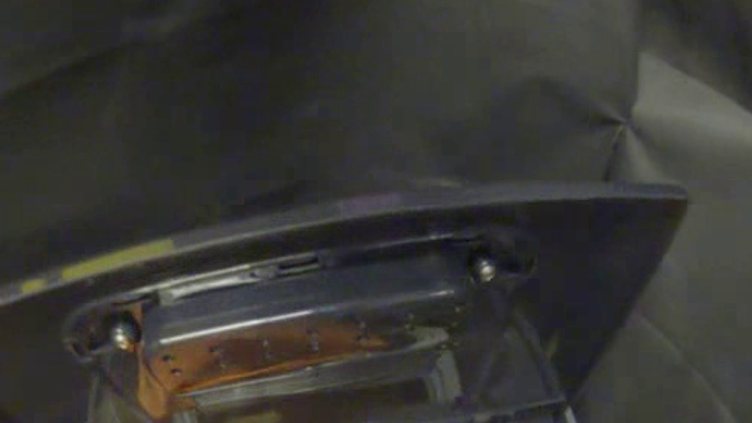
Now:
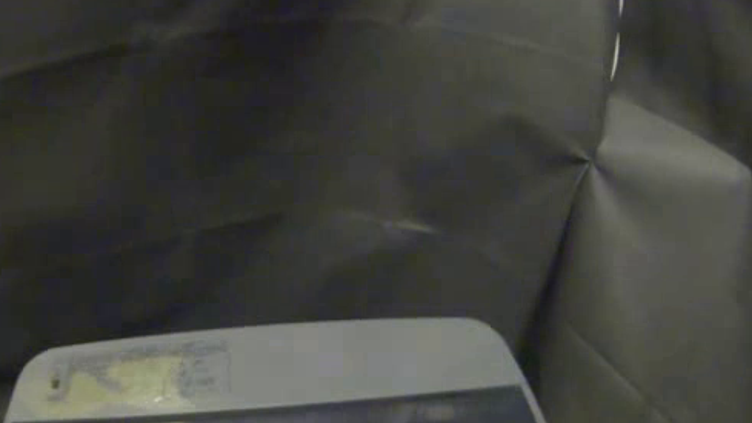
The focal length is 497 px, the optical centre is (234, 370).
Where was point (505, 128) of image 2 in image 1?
[534, 87]
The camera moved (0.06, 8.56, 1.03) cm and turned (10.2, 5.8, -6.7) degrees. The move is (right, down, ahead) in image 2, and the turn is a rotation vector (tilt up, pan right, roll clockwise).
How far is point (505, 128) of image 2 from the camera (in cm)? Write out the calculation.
Match in image 1: (534, 87)
Lens distortion: too large to triangulate
Depth by eye ~ 45.0 cm
